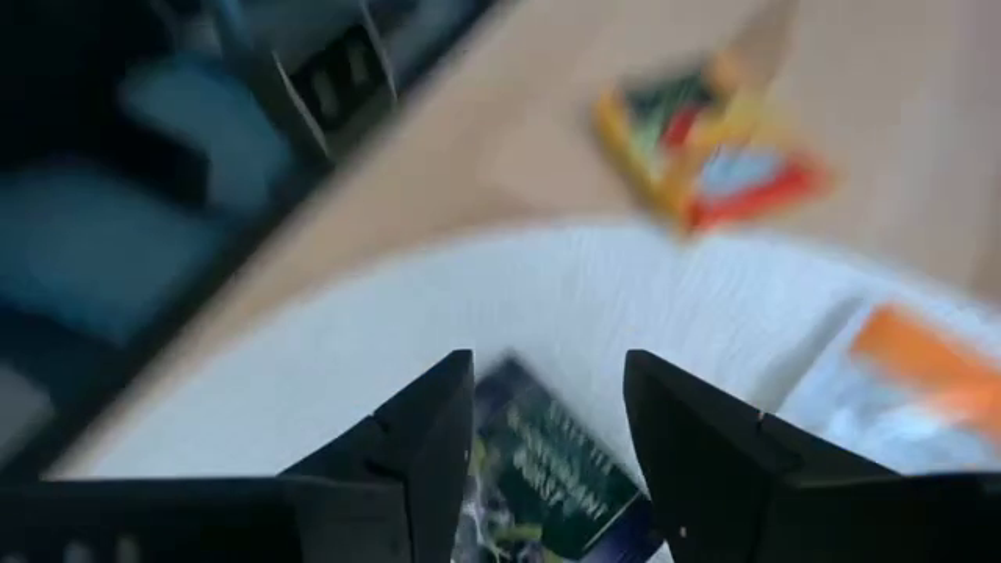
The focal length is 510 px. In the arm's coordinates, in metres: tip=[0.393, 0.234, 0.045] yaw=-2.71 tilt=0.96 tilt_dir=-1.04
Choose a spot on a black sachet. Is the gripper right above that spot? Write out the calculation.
Black sachet: pixel (546, 468)
Spot straight below the gripper: (569, 436)
Gap right in the image ≈ -0.007 m
Gap up in the image ≈ -0.009 m
Image right, in the arm's axes = (cos(yaw), sin(yaw)) = (cos(-2.71), sin(-2.71)) = (-0.908, -0.418)
Image up, in the arm's axes = (-sin(yaw), cos(yaw)) = (0.418, -0.908)
Move = gap right * image right + gap up * image up = -0.007 * (-0.908, -0.418) + (-0.009) * (0.418, -0.908) = (0.003, 0.011) m
Target = tip + move = (0.393, 0.234) + (0.003, 0.011) = (0.396, 0.245) m
Length of the move = sqrt(0.003^2 + 0.011^2) = 0.011 m
Lined up (within 0.02 m)? 0.011 < 0.02, so yes
